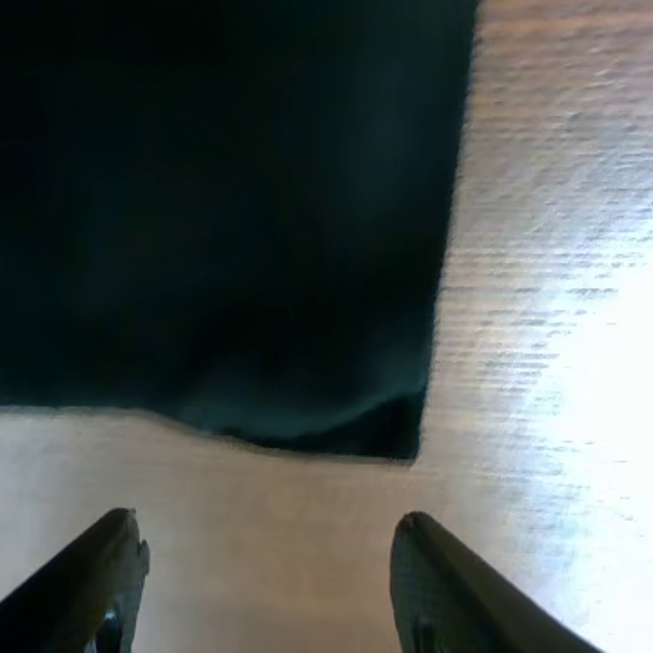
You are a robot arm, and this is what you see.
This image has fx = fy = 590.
**Question:** what's the in-plane offset to the black cloth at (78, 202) from the tool tip's line
[cm] Use a full sentence.
**Answer:** Relative to where the gripper currently aims, the black cloth lies 3.6 cm left and 4.6 cm up.

**Question:** what's the forward distance to the black cloth from the fingertips along the approach axis
[cm] Use a full sentence.
**Answer:** The approach depth from the fingertips to the black cloth is about 4.0 cm.

